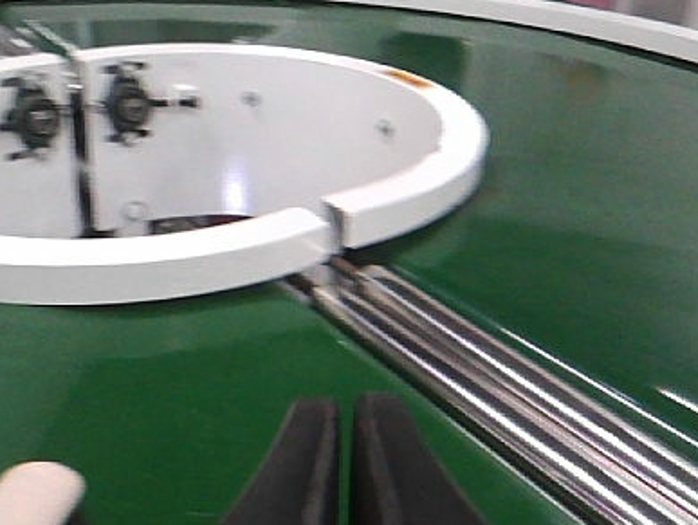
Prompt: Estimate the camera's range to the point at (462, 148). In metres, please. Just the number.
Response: 0.822

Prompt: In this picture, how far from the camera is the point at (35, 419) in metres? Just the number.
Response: 0.513

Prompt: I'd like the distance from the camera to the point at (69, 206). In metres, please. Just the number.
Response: 1.111

